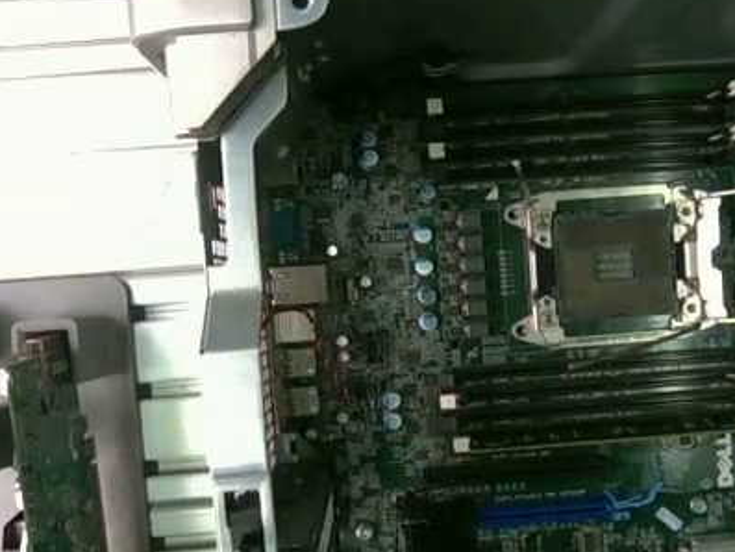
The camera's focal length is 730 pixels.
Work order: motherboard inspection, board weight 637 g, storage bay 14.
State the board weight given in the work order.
The work order gives the board weight as 637 g.
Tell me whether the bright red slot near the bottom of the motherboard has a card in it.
The brightly coloured slot near the bottom of the motherboard is blue, not red.
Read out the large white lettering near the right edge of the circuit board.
The large white lettering reads DELL.
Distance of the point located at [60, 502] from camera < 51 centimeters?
Yes
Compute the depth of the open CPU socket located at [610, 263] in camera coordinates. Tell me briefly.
I'd say 34.7 centimeters.
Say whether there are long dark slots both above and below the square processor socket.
Yes, there are.
